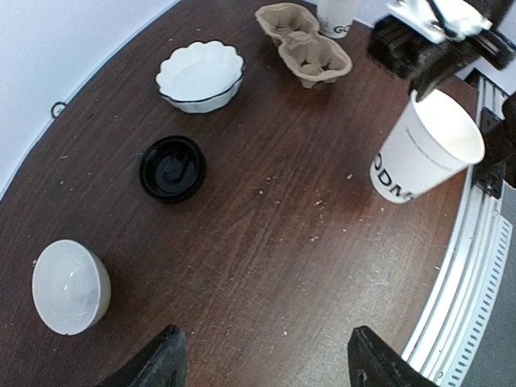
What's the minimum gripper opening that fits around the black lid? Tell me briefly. About 8.8 centimetres, judging by the image.
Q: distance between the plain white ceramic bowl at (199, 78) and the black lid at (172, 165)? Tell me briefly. approx 16.6 centimetres
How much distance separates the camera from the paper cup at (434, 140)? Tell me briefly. 18.5 centimetres, roughly.
